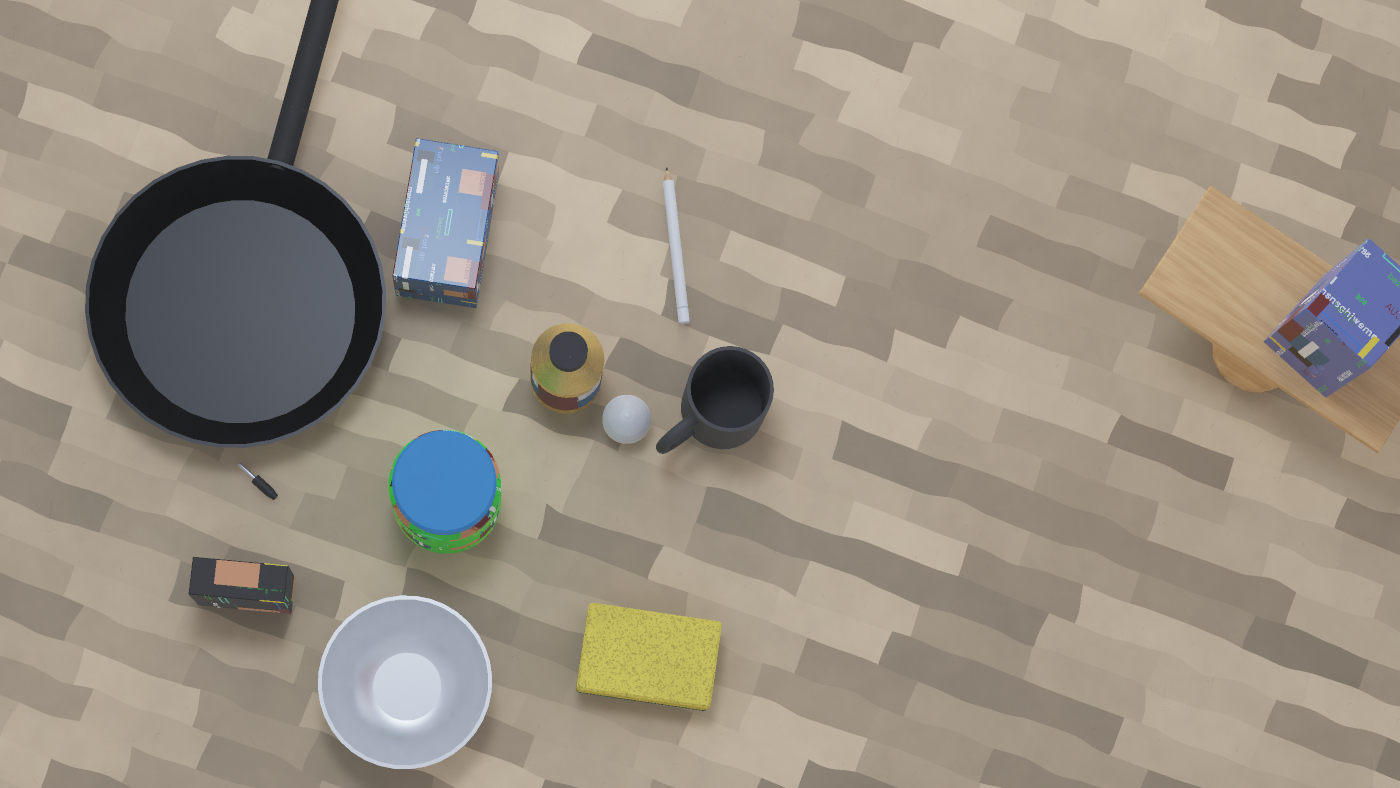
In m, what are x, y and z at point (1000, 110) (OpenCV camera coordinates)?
(0.252, -0.238, 2.525)

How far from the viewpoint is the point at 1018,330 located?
249.2cm

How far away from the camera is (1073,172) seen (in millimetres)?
2519

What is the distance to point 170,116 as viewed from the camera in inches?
97.62

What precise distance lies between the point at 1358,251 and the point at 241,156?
887 millimetres

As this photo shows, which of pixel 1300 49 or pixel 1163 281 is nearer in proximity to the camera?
pixel 1163 281

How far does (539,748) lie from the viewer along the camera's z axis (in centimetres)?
240.6

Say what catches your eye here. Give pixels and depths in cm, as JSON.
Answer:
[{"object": "box", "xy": [1343, 320], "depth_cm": 224.4}, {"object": "bowl", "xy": [405, 682], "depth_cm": 240.5}]

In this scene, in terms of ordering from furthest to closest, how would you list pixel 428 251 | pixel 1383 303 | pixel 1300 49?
pixel 1300 49, pixel 428 251, pixel 1383 303

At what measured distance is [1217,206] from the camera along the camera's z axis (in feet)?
7.830

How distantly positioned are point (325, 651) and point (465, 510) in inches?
6.36

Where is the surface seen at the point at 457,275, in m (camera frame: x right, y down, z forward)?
(-0.193, -0.094, 2.395)

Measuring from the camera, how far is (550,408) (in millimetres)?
2449

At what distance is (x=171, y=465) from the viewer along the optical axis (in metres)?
2.428

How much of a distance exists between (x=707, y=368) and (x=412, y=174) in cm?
28.5

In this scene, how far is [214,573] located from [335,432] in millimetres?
173

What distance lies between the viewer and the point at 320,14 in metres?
2.433

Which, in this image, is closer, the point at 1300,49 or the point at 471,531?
the point at 471,531
